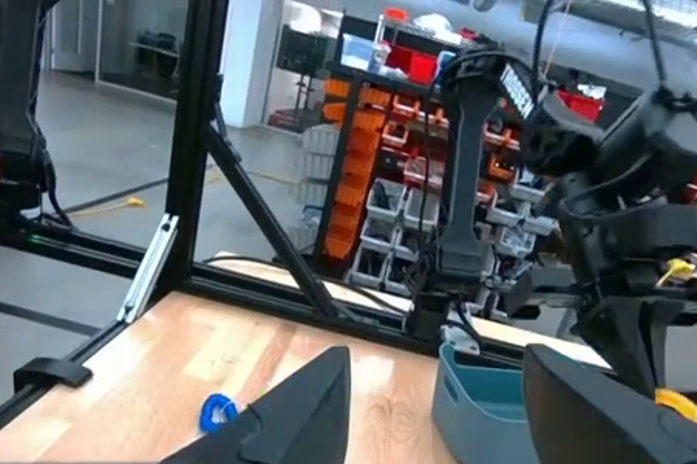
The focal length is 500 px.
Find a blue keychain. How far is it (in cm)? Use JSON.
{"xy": [220, 406], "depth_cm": 48.6}
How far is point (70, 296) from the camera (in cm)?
222.1
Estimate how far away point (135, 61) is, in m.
5.281
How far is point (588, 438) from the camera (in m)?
0.078
